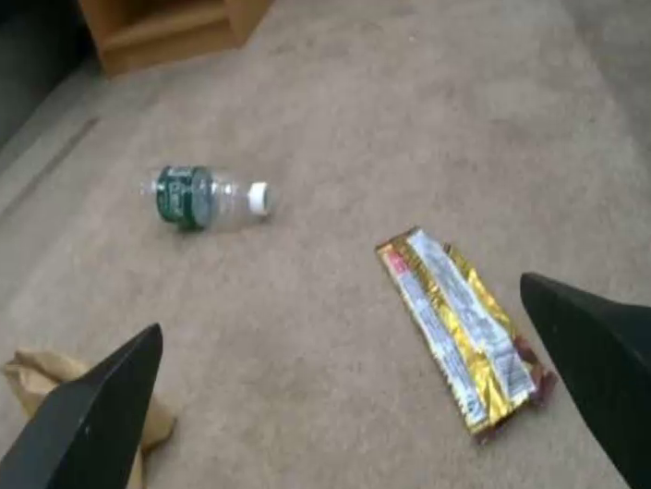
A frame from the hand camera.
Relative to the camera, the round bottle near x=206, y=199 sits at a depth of 57.1 cm.
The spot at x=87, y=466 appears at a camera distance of 8.9 cm.
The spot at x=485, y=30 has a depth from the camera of 77.9 cm.
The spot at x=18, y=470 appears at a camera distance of 8.0 cm.
